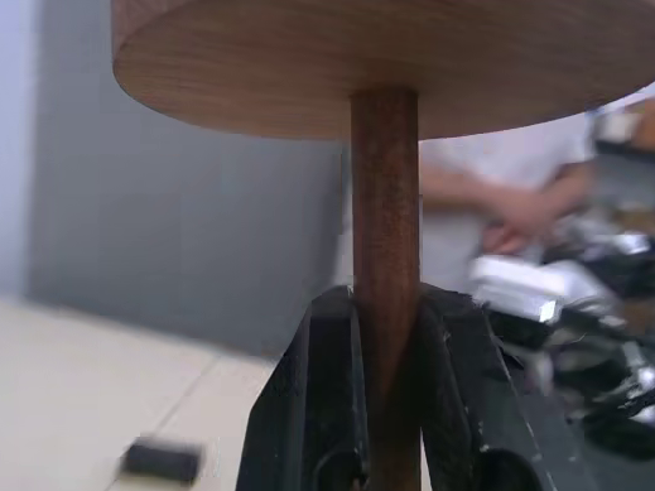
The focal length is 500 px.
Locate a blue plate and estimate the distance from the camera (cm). I can't answer that: there isn't a blue plate in the photo.
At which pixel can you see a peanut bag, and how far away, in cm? This image doesn't seem to have a peanut bag in it.
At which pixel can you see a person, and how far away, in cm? (506, 205), 86.4 cm
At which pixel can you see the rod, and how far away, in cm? (383, 205), 8.6 cm
